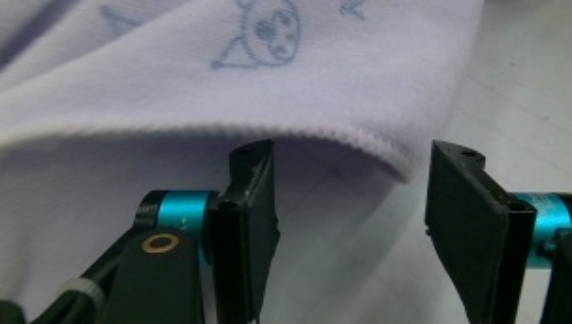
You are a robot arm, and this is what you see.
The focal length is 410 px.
Could you estimate how far the spot at pixel <217, 81> is from the camera (centimetres)?
I'd estimate 11 cm.
Need depth of the spot at pixel <476, 51> from the camera. Give it in centimetres.
18 cm from the camera.
Which object lies further away from the lens, the spot at pixel <407, 38> or the spot at pixel <454, 245>?
I'd go with the spot at pixel <407, 38>.
